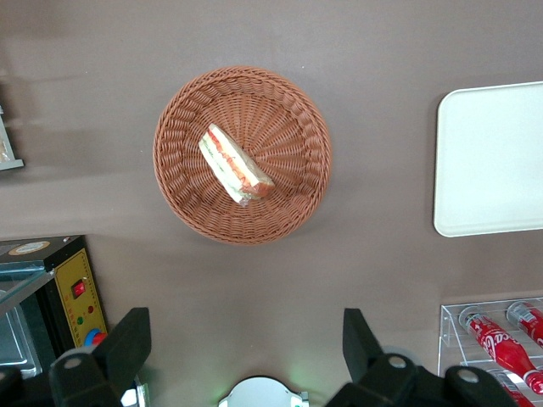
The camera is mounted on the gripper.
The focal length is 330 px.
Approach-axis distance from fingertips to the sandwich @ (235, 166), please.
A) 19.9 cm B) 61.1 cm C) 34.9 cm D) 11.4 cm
C

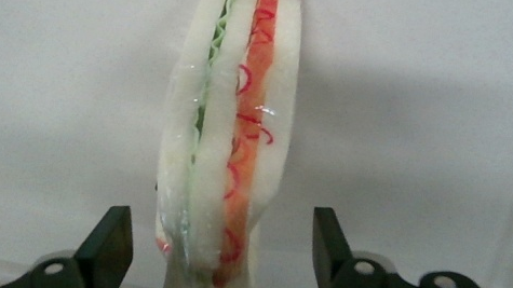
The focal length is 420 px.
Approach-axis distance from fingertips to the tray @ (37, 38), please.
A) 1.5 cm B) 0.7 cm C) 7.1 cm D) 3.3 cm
C

